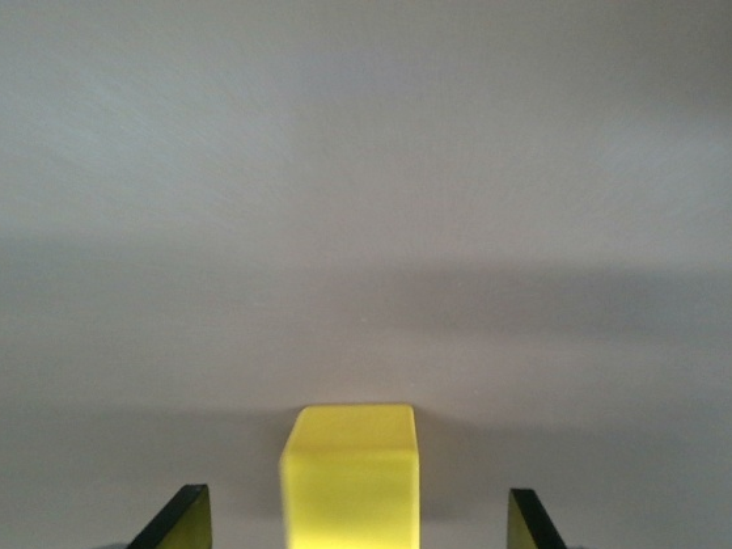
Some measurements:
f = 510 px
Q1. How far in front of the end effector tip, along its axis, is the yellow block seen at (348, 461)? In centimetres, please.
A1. Looks like 2.2 centimetres.

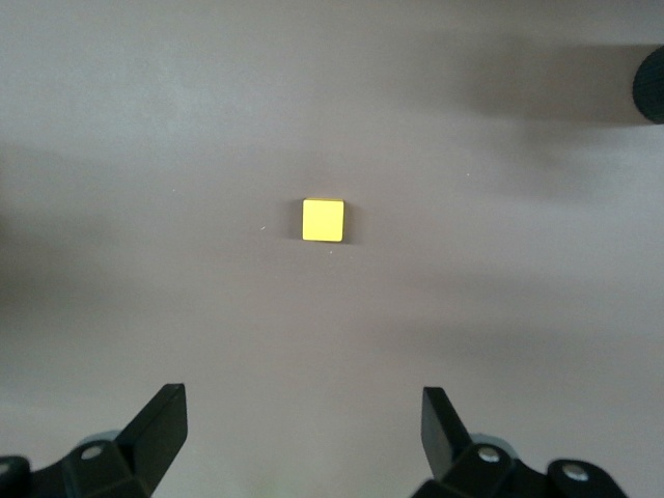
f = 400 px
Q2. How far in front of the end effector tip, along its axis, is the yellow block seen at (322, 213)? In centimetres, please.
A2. Looks like 34.8 centimetres.

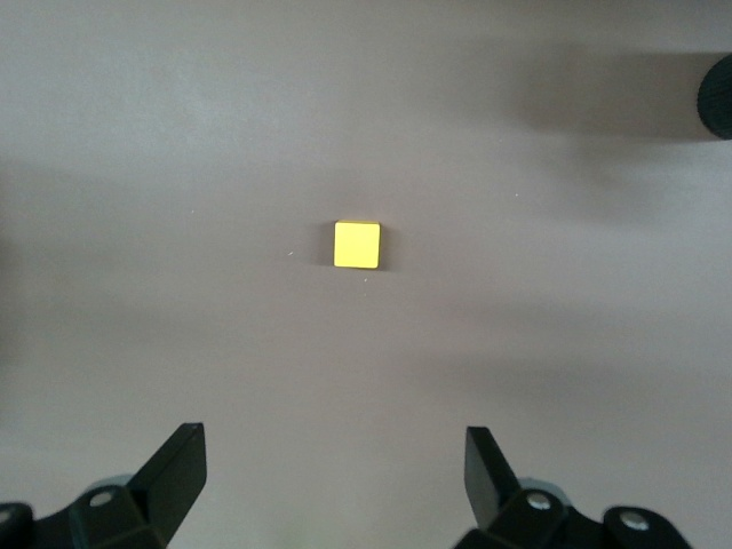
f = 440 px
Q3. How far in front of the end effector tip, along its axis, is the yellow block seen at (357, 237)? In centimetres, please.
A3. Looks like 34.9 centimetres.

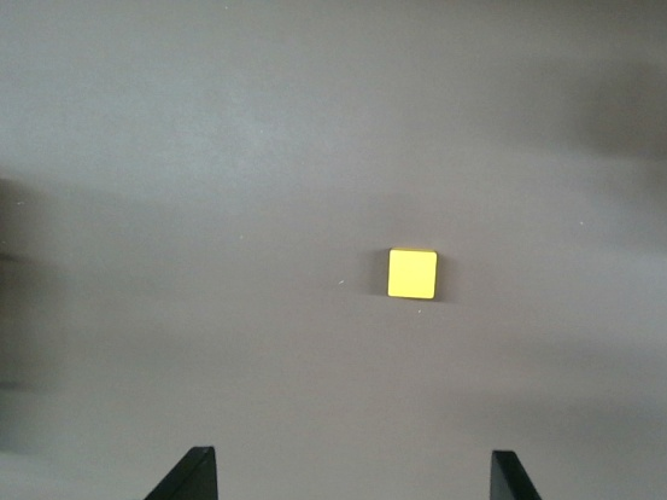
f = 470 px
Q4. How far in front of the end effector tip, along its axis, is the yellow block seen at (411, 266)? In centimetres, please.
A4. Looks like 34.8 centimetres.

